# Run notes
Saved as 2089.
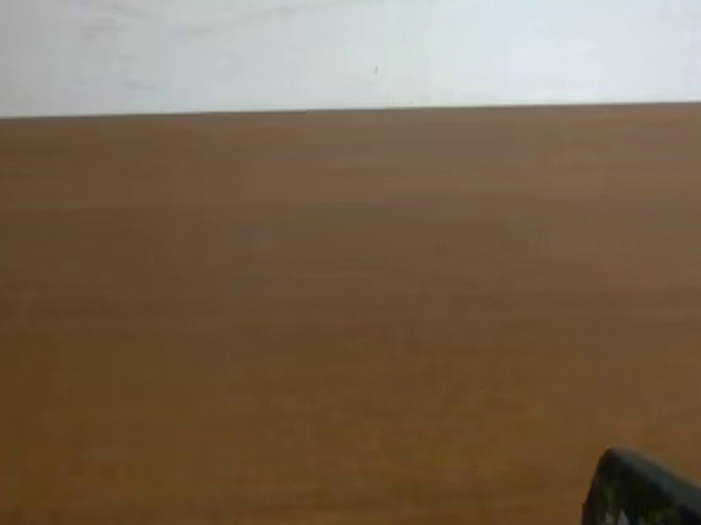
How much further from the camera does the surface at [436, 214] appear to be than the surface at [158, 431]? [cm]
16.9 cm, approximately.
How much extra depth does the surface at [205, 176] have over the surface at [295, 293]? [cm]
Approximately 10.3 cm.
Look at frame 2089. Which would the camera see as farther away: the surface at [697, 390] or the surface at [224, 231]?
Farther: the surface at [224, 231]
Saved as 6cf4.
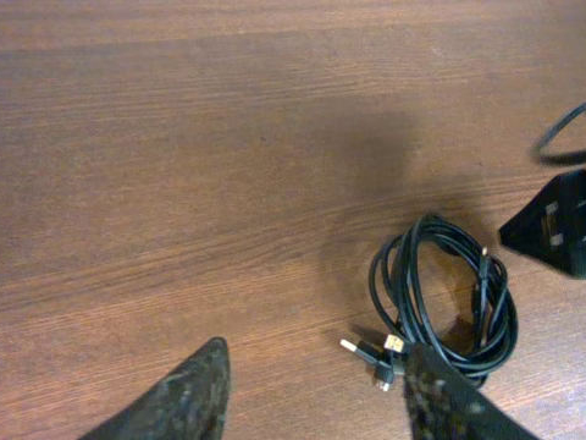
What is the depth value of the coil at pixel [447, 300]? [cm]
Looks like 35.1 cm.
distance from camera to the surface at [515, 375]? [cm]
Roughly 32.7 cm from the viewpoint.
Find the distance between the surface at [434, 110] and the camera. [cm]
Estimated at 44.6 cm.
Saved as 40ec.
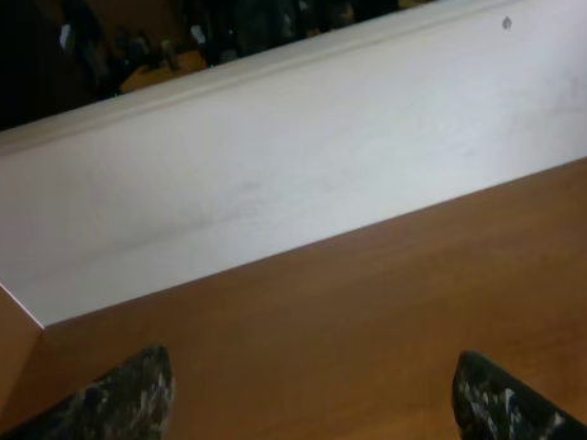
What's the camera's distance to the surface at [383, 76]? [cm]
I'd estimate 72.8 cm.
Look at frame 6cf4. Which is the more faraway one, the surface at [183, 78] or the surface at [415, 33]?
My answer is the surface at [415, 33].
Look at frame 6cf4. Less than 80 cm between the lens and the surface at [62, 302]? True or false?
true
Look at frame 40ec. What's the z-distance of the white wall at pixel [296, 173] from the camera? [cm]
Around 80.2 cm.
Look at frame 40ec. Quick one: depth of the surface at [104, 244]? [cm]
82.2 cm from the camera.
